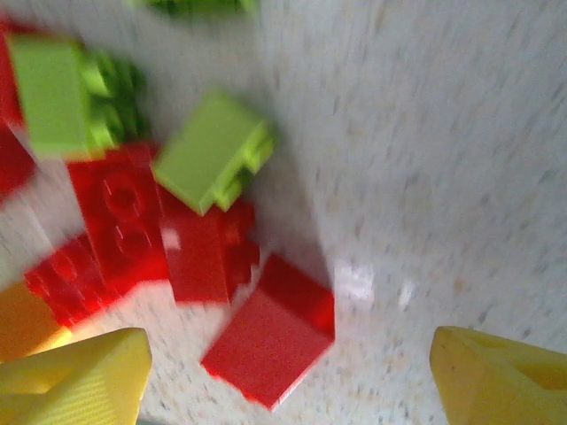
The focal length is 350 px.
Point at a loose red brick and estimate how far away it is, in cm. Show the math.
Pixel: (271, 341)
Edges: (241, 391), (313, 279)
Span in pixels = √((313 - 241)² + (391 - 279)²) = 133 px
Actual span ≈ 4.8 cm
Depth = focal length · actual span / span in pixels = 350 · 4.8 / 133 = 12.6 cm
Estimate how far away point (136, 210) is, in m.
0.118
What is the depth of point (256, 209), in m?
0.135
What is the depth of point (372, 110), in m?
0.119
